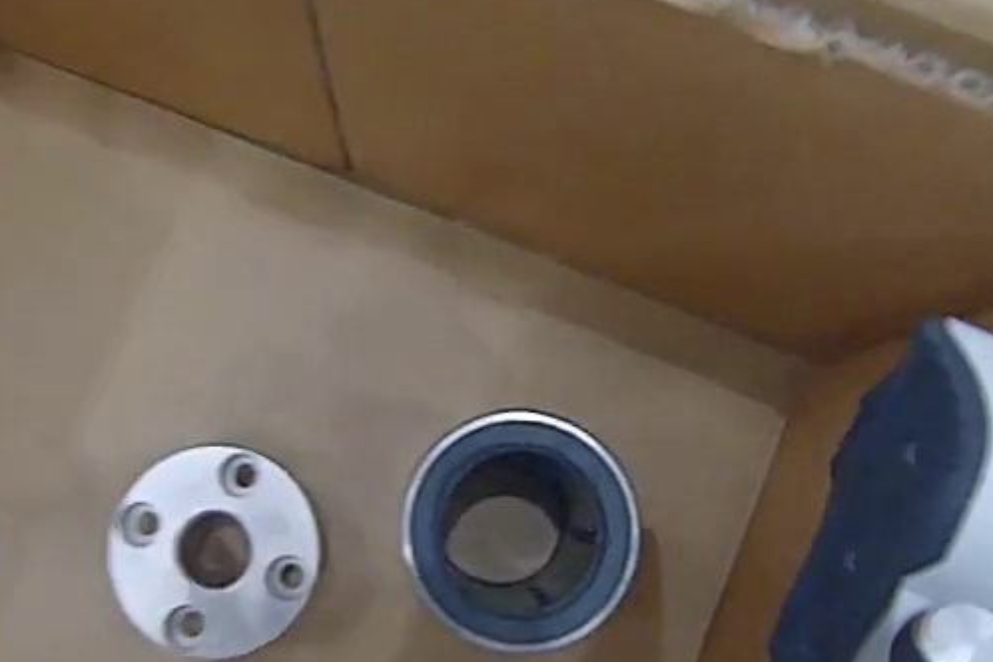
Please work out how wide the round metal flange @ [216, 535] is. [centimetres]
around 5.5 centimetres
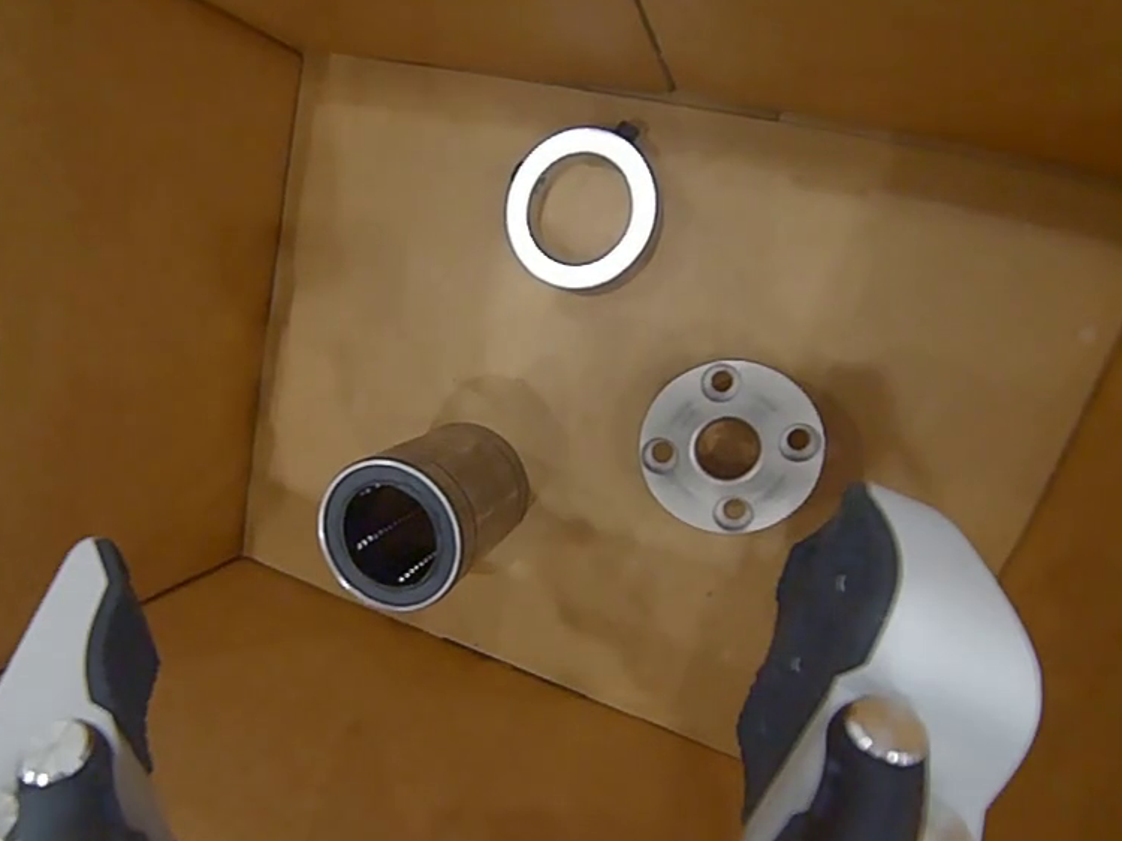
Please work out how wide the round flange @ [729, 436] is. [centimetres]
around 5.7 centimetres
